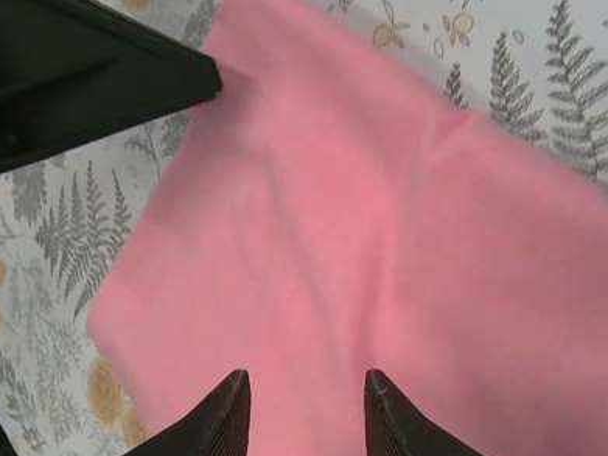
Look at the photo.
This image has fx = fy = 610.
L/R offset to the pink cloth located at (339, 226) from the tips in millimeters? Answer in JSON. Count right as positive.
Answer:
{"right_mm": 11}
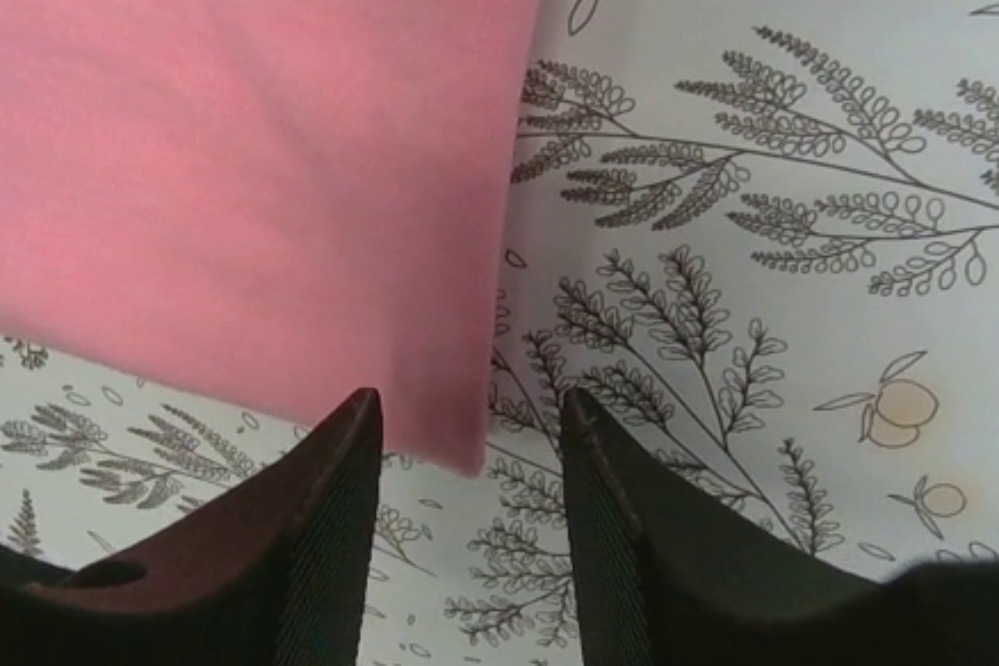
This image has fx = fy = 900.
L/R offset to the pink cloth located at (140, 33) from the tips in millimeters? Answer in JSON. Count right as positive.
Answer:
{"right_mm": -56}
